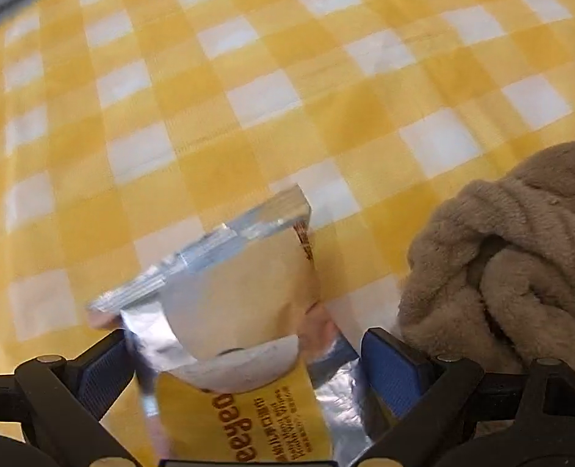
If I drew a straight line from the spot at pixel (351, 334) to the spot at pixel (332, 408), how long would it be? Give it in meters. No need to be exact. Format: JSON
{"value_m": 0.04}
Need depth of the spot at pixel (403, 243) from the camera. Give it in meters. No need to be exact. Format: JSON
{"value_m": 0.17}
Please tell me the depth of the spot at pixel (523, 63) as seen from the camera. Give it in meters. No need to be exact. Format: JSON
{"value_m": 0.19}
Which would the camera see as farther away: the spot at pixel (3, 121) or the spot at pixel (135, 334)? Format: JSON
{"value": "spot at pixel (3, 121)"}
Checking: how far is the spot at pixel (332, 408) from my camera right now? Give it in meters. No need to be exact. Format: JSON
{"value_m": 0.12}
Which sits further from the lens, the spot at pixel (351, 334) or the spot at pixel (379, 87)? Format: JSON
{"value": "spot at pixel (379, 87)"}
